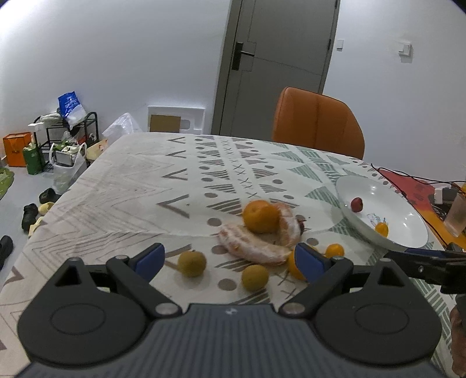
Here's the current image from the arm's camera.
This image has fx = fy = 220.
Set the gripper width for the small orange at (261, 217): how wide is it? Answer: 44 millimeters.
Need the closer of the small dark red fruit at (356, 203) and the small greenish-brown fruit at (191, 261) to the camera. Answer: The small greenish-brown fruit.
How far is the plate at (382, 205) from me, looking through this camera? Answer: 356 millimeters.
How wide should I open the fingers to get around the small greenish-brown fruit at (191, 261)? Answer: 27 millimeters.
